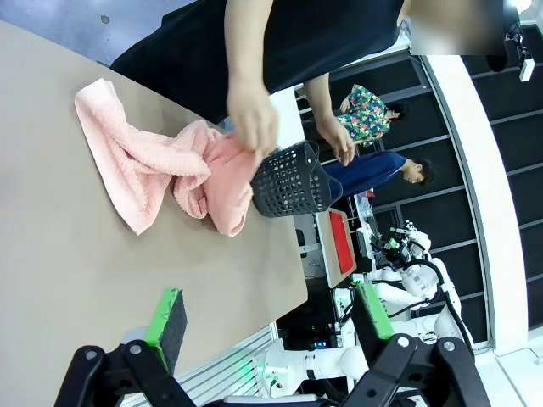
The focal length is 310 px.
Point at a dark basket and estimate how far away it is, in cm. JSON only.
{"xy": [291, 182], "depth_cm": 90.9}
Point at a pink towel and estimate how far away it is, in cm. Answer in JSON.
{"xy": [137, 160], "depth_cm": 50.9}
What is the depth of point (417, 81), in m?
3.72
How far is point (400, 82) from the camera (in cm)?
381.3
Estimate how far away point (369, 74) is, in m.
3.98
